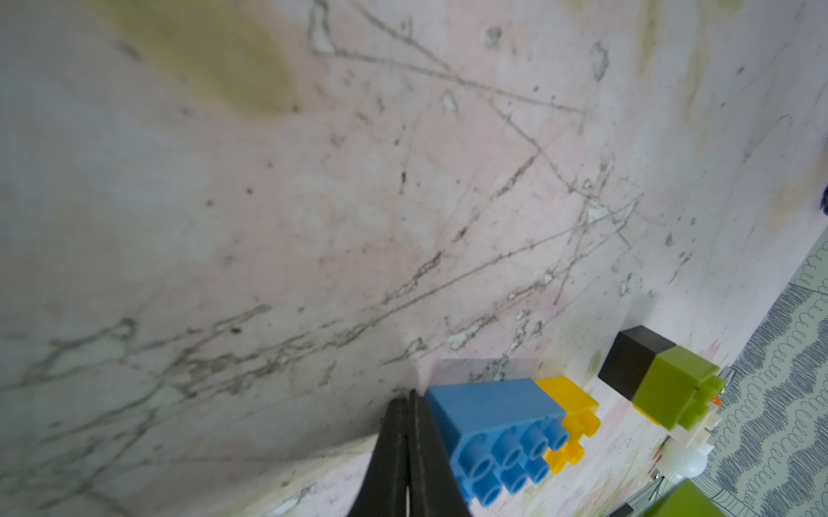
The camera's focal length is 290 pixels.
> Robot, how far are your fingertips from the green brick at (679,384)? Reply in plain English.
The fingertips are 14.6 cm from the green brick at (679,384).
> gap between jaw tips and the small yellow square plastic brick at (579,404)? Reply in plain English.
The fingertips are 8.8 cm from the small yellow square plastic brick at (579,404).
> What is the blue brick at (498,421)'s position relative to the fingertips, in the tool frame? Reply in plain English.
2.9 cm right, 0.0 cm down and 0.2 cm back to get there.
